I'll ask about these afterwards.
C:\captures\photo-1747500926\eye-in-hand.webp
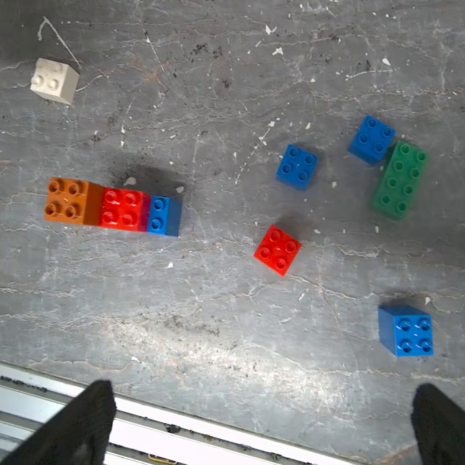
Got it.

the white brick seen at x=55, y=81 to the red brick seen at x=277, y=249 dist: 27 cm
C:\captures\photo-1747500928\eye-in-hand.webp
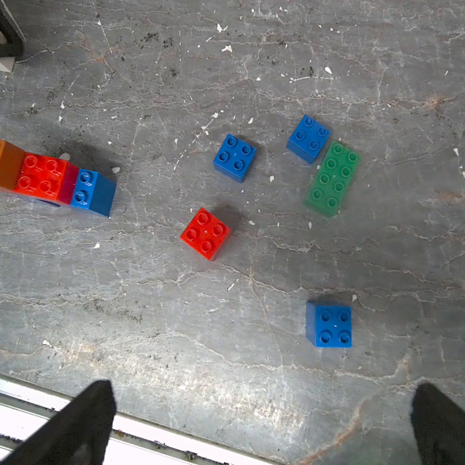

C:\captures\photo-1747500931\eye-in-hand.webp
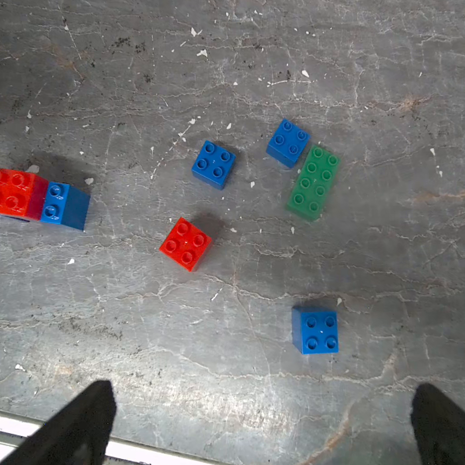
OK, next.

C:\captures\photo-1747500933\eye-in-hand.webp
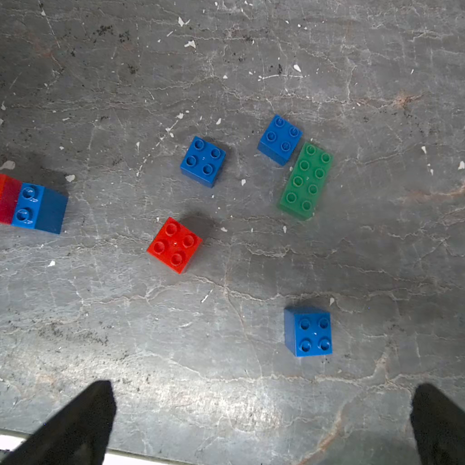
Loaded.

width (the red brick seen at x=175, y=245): 3 cm
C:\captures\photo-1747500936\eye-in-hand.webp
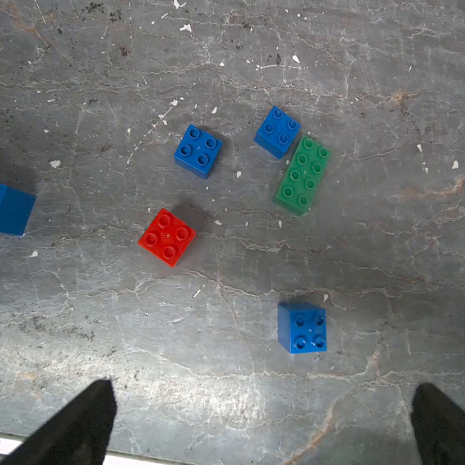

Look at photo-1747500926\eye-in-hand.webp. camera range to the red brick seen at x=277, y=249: 27 cm
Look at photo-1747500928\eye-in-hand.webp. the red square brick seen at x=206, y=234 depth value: 26 cm
